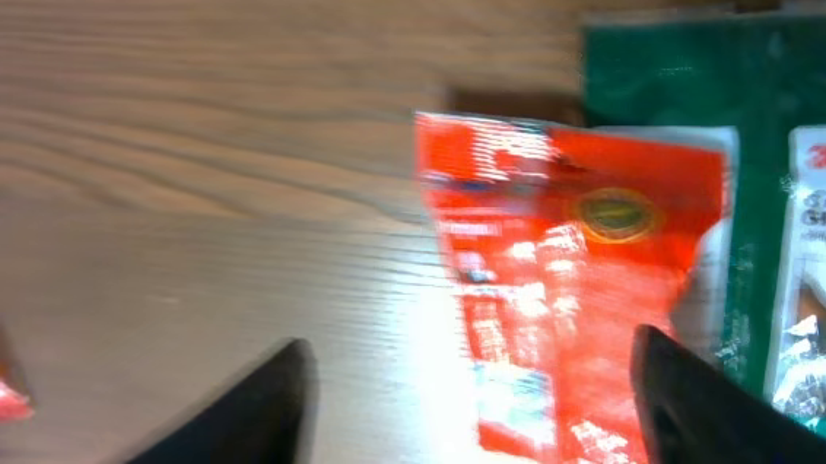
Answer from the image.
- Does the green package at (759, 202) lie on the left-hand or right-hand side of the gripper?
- right
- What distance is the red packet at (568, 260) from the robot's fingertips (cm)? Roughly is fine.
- around 8 centimetres
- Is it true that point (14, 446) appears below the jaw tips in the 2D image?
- yes
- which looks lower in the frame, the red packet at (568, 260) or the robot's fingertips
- the robot's fingertips
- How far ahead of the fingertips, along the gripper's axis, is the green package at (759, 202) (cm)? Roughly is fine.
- around 9 centimetres
